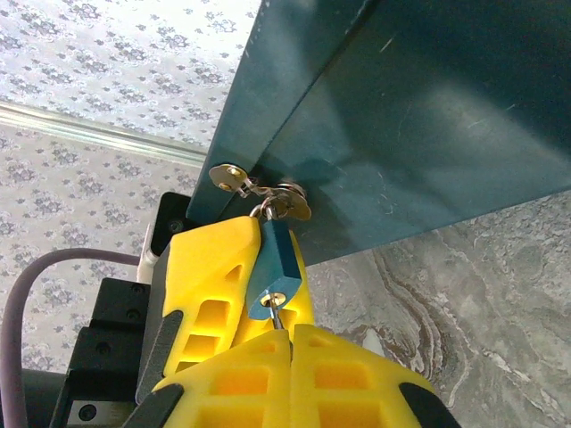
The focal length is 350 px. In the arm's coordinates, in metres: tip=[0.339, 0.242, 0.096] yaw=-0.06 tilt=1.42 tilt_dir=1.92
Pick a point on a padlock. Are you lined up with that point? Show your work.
Padlock: at (270, 267)
Going straight down, the gripper lands at: (509, 370)
Offset right in the image ≈ 0.000 m
Offset up in the image ≈ 0.023 m
Image right, in the arm's axes = (cos(yaw), sin(yaw)) = (cos(-0.06), sin(-0.06)) = (0.998, -0.060)
Image up, in the arm's axes = (-sin(yaw), cos(yaw)) = (0.060, 0.998)
Move = offset right × image right + offset up × image up = 0.000 × (0.998, -0.060) + 0.023 × (0.060, 0.998) = (0.001, 0.023) m
New position = tip + move = (0.339, 0.242) + (0.001, 0.023) = (0.340, 0.265) m
Length of the move = √(0.001² + 0.023²) = 0.023 m
Lined up (within 0.02 m)? 0.023 ≥ 0.02, so no
